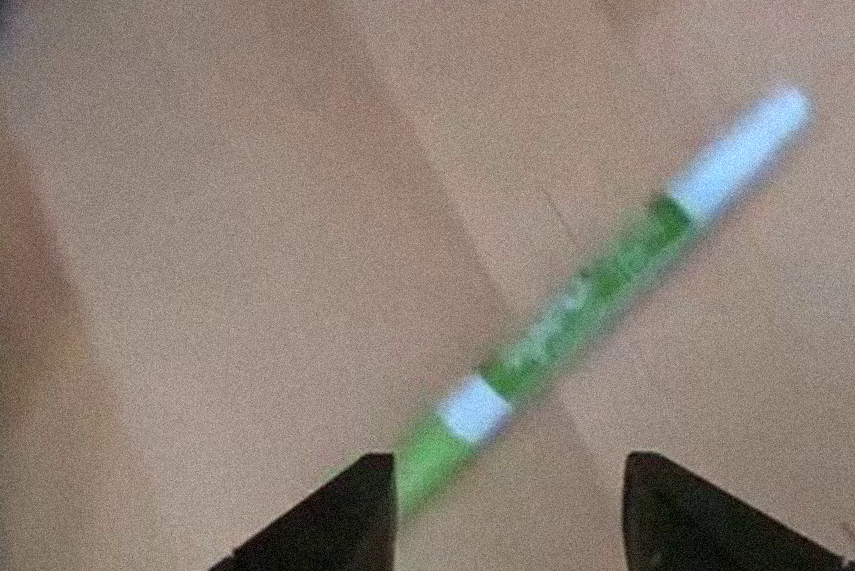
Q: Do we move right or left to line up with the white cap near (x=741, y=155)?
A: right
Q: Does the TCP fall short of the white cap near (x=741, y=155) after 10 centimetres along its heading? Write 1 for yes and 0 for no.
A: 0
